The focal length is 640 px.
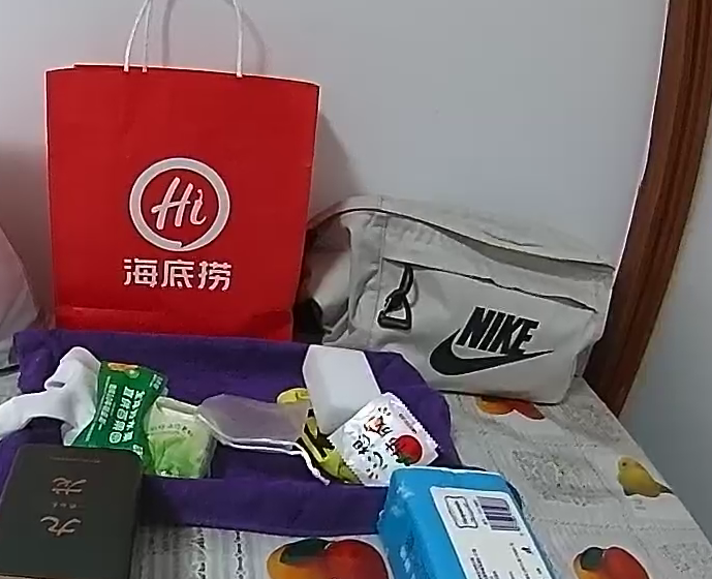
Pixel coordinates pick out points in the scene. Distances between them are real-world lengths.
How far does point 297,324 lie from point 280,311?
0.291 ft

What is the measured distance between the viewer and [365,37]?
0.654 meters

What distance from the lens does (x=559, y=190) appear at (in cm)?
78.8

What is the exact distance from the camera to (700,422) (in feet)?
2.406

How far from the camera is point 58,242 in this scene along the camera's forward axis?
1.706ft

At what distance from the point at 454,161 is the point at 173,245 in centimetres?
35.2

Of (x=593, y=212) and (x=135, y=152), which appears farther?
(x=593, y=212)

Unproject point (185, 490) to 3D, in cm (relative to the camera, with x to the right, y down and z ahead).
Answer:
(-10.7, 12.7, 37.6)

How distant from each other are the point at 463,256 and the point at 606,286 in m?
0.207

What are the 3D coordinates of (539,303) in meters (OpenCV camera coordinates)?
(0.196, 0.005, 0.660)

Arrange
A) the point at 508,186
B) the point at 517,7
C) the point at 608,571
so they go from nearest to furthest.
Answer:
the point at 608,571 → the point at 517,7 → the point at 508,186

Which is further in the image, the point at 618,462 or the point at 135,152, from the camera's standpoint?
the point at 618,462

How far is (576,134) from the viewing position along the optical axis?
2.519ft

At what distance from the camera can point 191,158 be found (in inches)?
20.56

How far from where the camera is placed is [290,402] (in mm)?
516

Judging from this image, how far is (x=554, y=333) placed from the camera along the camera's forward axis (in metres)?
0.666

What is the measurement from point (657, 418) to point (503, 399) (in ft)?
0.966

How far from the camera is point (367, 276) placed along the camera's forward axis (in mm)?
629

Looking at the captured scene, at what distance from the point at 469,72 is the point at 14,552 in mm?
659

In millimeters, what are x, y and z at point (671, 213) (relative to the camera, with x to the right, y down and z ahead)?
(434, -131, 793)

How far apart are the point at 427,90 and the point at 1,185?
1.528 ft

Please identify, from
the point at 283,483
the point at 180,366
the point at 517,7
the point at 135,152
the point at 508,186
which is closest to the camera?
the point at 283,483
